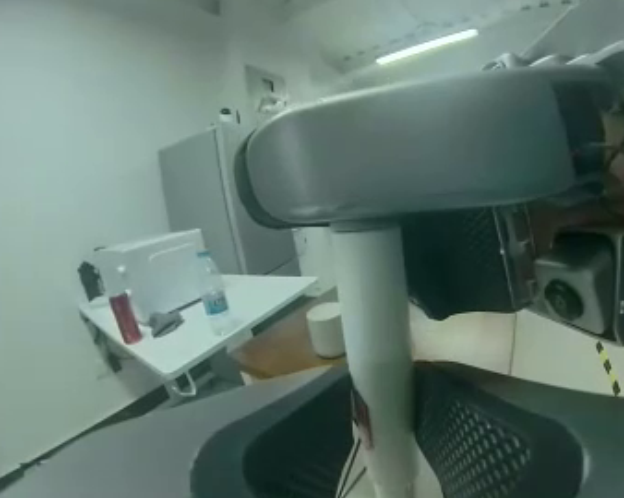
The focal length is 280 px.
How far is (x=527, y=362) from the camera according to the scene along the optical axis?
1.227m

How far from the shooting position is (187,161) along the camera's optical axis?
4.870 ft

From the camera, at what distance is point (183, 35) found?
1678mm

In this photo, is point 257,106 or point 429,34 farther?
point 429,34

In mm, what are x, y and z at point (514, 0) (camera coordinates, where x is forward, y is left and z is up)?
(1796, -2059, 2727)

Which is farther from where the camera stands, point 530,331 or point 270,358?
point 530,331

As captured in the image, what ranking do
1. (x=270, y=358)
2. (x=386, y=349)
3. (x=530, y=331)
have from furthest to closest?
1. (x=530, y=331)
2. (x=270, y=358)
3. (x=386, y=349)

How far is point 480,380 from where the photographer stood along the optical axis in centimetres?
7.5

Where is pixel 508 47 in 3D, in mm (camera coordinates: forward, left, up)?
(2462, -2447, 2653)

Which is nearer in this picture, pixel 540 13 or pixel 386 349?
pixel 386 349

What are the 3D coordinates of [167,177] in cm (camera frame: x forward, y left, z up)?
(159.5, 86.7, 39.7)

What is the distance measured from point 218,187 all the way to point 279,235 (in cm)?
48.4

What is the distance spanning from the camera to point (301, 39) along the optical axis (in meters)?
2.448

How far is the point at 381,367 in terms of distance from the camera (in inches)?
3.70

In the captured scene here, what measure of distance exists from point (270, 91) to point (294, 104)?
0.302 m

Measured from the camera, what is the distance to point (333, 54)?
3.235 meters

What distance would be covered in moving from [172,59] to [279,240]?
1461mm

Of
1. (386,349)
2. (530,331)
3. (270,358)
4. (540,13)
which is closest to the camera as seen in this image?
(386,349)

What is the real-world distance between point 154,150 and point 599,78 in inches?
78.20

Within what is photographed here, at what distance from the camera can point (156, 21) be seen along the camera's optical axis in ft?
4.928

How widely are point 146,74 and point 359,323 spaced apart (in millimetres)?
2122

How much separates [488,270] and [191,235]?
1069 millimetres

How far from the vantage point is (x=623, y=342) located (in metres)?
0.060
